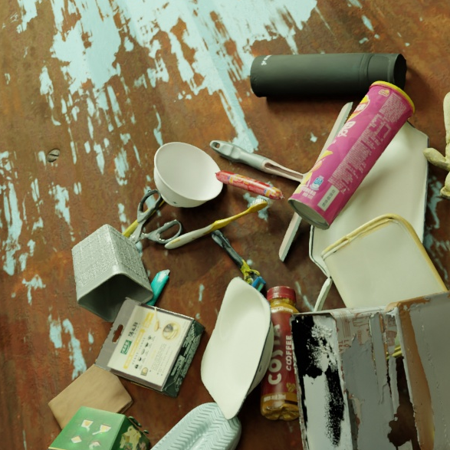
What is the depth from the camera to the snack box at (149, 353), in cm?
102.7
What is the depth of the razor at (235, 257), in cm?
104.9
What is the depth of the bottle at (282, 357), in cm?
93.0
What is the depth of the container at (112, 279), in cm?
109.1
